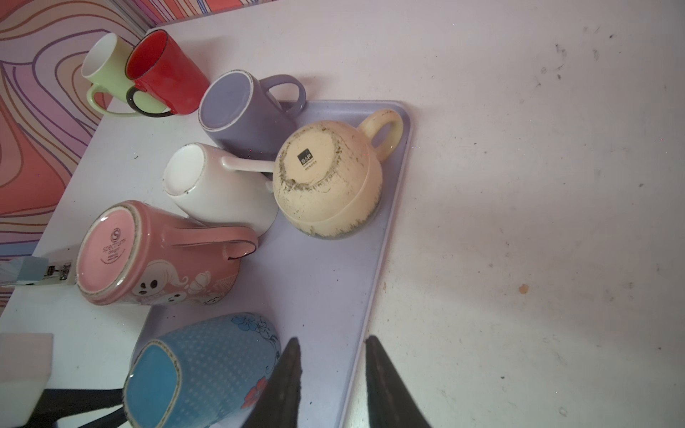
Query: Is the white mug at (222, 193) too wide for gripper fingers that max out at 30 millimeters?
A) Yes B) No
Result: A
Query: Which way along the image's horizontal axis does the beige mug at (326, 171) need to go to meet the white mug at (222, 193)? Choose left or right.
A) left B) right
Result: A
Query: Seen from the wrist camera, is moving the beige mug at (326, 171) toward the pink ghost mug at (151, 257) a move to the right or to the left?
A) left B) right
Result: A
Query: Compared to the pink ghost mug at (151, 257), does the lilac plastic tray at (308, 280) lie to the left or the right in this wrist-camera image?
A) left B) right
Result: B
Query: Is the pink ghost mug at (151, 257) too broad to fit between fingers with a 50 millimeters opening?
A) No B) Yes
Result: B
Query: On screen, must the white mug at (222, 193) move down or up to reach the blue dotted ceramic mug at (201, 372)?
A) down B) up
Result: A
